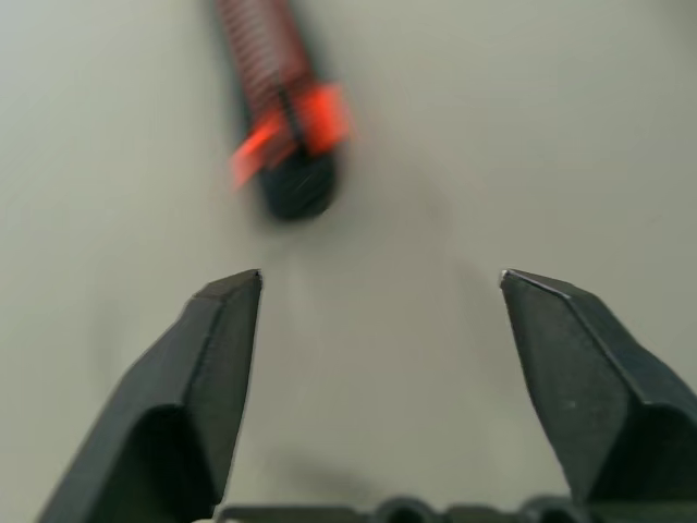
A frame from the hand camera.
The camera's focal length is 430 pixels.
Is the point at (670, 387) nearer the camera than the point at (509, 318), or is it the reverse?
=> When the point at (670, 387) and the point at (509, 318) are compared by distance to the camera, the closer is the point at (670, 387).
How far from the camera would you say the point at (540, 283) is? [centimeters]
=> In this image, the depth of the point at (540, 283) is roughly 8.7 centimetres.
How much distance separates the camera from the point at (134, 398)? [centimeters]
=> Looking through the camera, the point at (134, 398) is about 6.1 centimetres away.
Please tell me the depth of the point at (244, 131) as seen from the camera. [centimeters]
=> From the viewpoint of this photo, the point at (244, 131) is 13.9 centimetres away.
